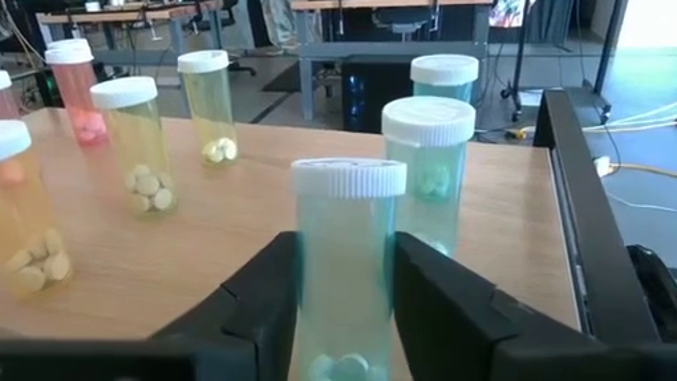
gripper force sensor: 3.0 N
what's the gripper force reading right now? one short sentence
The gripper force reads 3.0 N.
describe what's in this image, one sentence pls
A black gripper is around a translucent blue-green bottle with a white lid, with more tinted bottles holding round tablets on a wooden table in a workshop-like room.
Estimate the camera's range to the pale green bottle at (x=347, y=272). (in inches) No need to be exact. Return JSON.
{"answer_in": 4}
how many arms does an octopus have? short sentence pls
An octopus has eight arms.
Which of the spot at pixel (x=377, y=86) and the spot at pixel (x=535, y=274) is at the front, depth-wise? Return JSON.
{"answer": "spot at pixel (x=535, y=274)"}
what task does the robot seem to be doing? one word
Grasping
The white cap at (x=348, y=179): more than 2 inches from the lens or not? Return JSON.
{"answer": true}
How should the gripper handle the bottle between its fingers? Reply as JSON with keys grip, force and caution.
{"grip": "close on the sides of the body, below the lid", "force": "gentle", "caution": "keep it upright and don't squeeze hard enough to deform the plastic"}
